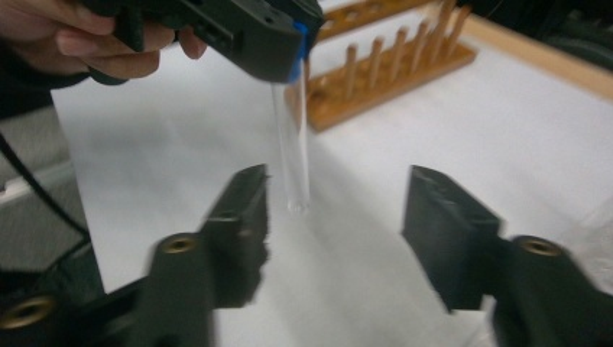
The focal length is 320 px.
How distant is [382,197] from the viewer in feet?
0.876

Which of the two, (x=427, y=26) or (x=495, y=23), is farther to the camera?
(x=495, y=23)

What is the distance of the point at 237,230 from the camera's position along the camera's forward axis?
7.2 centimetres

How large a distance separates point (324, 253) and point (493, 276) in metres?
0.170

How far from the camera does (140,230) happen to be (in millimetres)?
251

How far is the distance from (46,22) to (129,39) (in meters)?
0.064

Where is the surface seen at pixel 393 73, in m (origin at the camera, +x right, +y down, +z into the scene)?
(0.093, -0.106, 0.332)

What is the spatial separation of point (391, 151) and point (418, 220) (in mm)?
218

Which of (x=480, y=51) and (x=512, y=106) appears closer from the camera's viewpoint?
(x=512, y=106)

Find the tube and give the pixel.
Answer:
(294,145)

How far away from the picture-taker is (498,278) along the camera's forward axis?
70 mm

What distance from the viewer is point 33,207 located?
1.047 metres

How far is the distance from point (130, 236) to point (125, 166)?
0.261 feet

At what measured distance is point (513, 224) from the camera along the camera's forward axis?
0.811ft

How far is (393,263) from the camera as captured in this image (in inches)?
9.03

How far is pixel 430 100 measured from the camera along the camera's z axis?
348mm

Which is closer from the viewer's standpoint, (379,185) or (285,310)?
(285,310)

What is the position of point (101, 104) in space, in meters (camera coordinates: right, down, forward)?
(-0.233, -0.078, 0.356)
